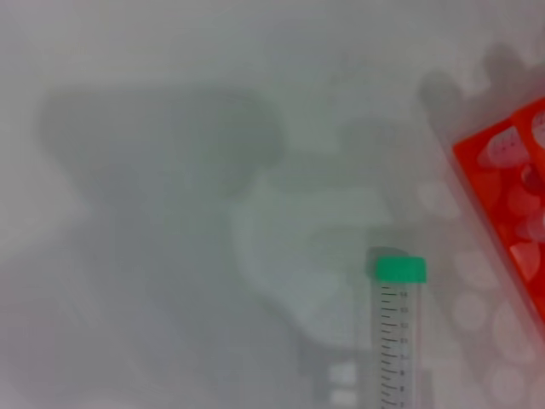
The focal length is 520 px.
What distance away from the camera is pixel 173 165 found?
0.23 meters

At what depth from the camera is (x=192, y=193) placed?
0.23 metres

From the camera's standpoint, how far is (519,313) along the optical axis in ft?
0.81

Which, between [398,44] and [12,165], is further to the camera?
[398,44]

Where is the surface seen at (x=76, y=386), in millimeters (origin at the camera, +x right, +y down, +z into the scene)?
(-78, 74, 214)

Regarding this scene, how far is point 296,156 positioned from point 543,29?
0.479 feet

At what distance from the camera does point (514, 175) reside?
23.6cm

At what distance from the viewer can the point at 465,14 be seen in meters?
0.26

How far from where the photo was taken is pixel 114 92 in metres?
0.23

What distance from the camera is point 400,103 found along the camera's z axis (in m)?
0.25

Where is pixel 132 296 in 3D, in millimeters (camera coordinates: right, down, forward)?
(-57, 38, 221)

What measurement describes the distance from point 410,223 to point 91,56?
0.16 m

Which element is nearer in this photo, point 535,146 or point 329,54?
point 535,146

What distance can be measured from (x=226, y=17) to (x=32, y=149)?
0.10 m

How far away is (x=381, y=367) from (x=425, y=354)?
0.074 ft

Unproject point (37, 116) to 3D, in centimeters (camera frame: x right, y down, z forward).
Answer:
(-9.9, -3.9, 22.6)

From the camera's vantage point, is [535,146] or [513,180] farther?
[513,180]

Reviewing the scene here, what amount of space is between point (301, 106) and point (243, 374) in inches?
4.87

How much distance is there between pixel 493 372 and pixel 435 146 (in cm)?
10.8

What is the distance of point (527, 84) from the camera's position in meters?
0.26

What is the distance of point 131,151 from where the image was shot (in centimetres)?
23.0
